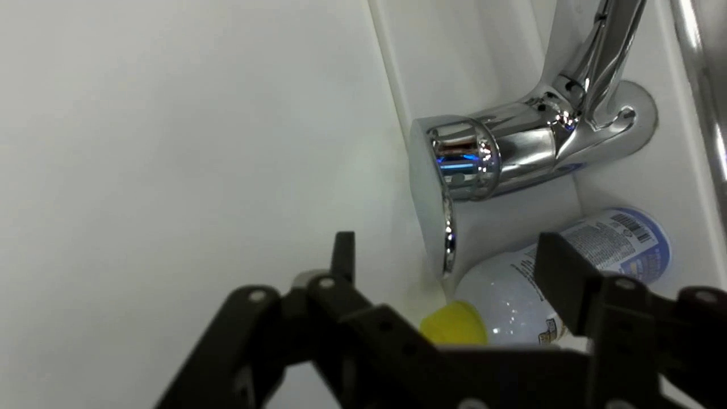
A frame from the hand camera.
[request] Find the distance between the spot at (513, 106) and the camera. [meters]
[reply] 0.268 meters
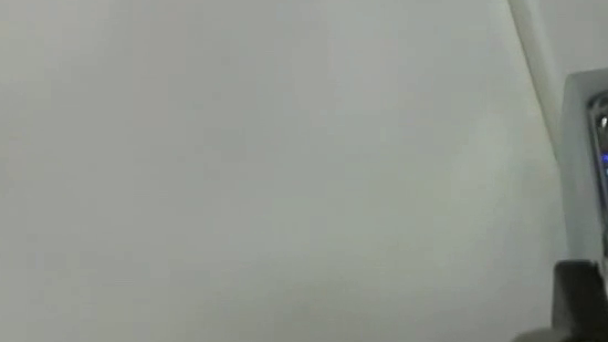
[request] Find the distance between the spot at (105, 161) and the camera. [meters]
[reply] 0.252 meters
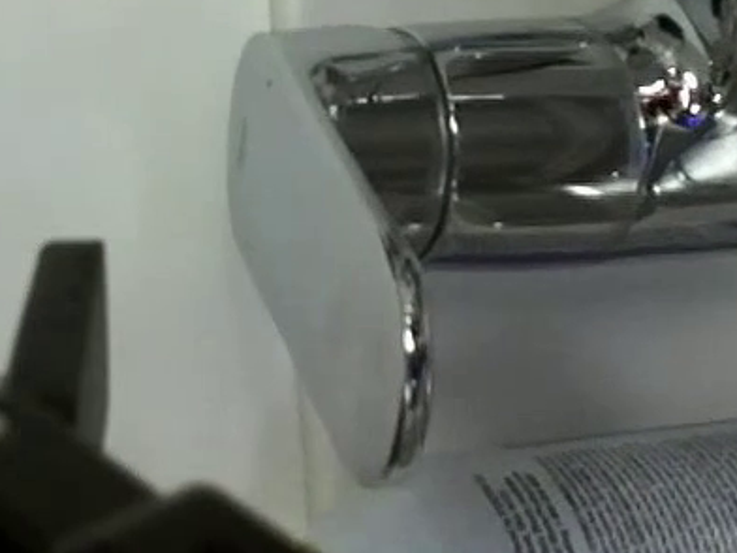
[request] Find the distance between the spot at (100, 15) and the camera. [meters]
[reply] 0.346 meters
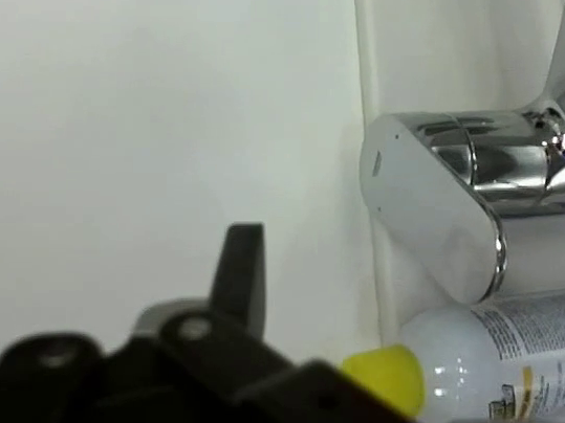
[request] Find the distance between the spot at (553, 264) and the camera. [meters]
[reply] 0.478 meters
